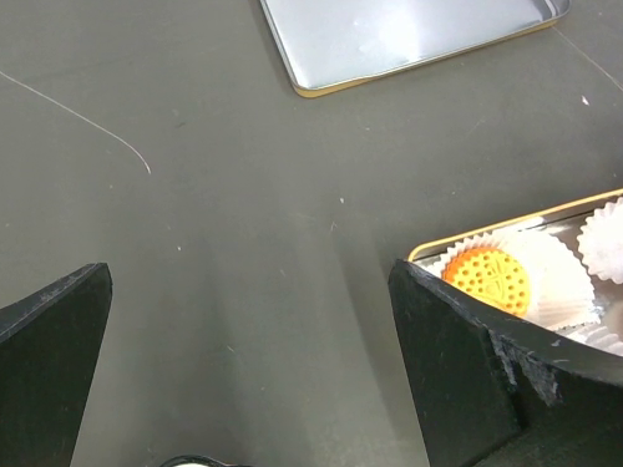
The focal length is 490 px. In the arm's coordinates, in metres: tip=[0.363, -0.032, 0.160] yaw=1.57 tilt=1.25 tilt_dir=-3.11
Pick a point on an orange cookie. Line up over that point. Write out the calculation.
Orange cookie: at (485, 273)
Where the gripper would land: (274, 336)
Offset right in the picture ≈ 0.112 m
Offset up in the picture ≈ 0.028 m
Picture right, in the arm's axes = (cos(yaw), sin(yaw)) = (cos(1.57), sin(1.57)) = (0.001, 1.000)
Picture up, in the arm's axes = (-sin(yaw), cos(yaw)) = (-1.000, 0.001)
Move = offset right · picture right + offset up · picture up = 0.112 · (0.001, 1.000) + 0.028 · (-1.000, 0.001) = (-0.028, 0.112) m
Target = tip + move = (0.363, -0.032) + (-0.028, 0.112) = (0.335, 0.080) m
Length of the move = √((-0.028)² + 0.112²) = 0.115 m
Already lined up (within 0.02 m)? 0.115 ≥ 0.02, so no
